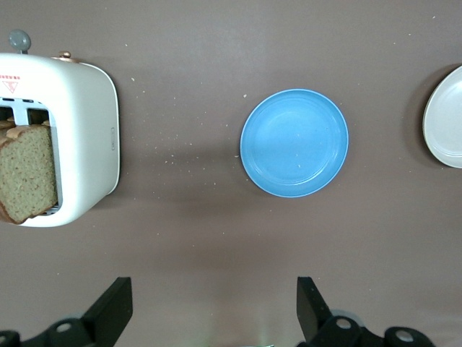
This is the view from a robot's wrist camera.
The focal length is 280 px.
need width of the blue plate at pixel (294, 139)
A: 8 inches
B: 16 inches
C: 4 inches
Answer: A
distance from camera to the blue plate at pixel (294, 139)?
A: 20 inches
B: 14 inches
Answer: A
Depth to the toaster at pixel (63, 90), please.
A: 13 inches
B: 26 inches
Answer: A
